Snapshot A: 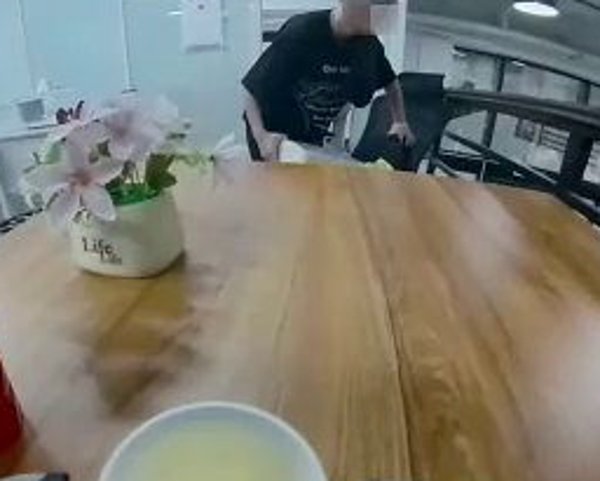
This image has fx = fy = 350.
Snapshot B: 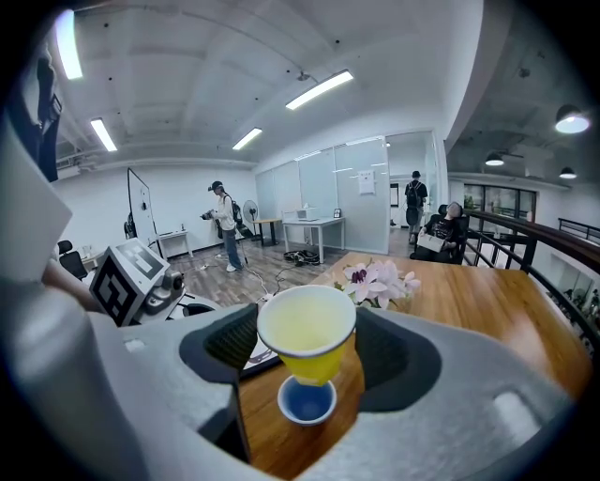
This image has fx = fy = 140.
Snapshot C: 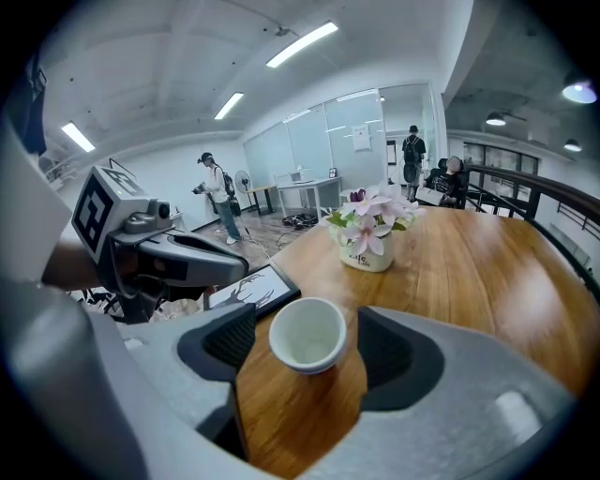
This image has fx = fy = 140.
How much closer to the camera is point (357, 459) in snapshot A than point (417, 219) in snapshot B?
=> 259.8 cm
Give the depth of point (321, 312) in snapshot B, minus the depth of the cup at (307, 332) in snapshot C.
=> -6.1 cm
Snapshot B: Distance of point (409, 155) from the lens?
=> 322.7 cm
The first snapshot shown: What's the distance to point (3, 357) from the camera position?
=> 21.0 cm
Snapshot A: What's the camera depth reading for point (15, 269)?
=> 34.0 cm
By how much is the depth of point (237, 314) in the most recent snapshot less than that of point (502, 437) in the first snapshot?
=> 14.1 cm
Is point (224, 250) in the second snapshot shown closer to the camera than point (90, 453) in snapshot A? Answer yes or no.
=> No
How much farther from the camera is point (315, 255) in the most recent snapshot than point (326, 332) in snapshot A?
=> 10.9 cm
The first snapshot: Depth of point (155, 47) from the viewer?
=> 266.2 cm
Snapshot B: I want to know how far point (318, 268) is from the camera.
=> 246.8 cm
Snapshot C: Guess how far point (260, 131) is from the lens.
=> 354.0 cm
